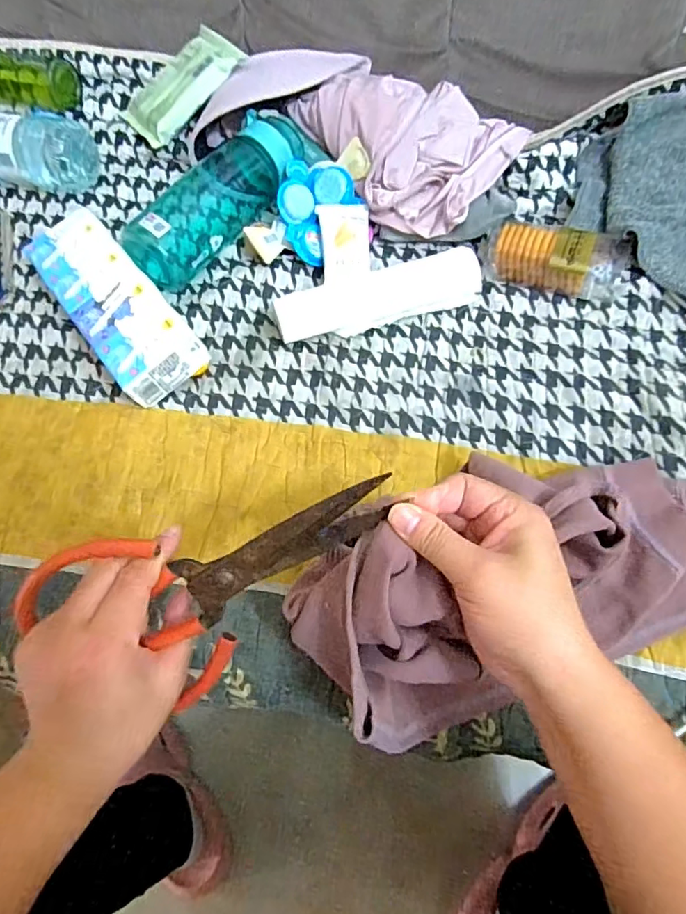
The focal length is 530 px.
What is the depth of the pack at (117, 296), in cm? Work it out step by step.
Edges: (56, 224), (179, 387)
Actual span ~ 18.4 cm
Apparent span = sqrt((179 - 56)**2 + (387 - 224)**2) = 204 px
Distance = focal length * actual span / apparent span = 530 * 18.4 / 204 = 47.8 cm
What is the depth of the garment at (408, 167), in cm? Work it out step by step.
Edges: (288, 105), (463, 232)
Actual span ~ 22.0 cm
Apparent span = sqrt((463 - 288)**2 + (232 - 105)**2) = 216 px
Distance = focal length * actual span / apparent span = 530 * 22.0 / 216 = 54.0 cm
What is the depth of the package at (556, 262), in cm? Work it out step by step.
Edges: (484, 248), (625, 270)
Actual span ~ 13.4 cm
Apparent span = sqrt((625 - 484)**2 + (270 - 248)**2) = 143 px
Distance = focal length * actual span / apparent span = 530 * 13.4 / 143 = 49.7 cm
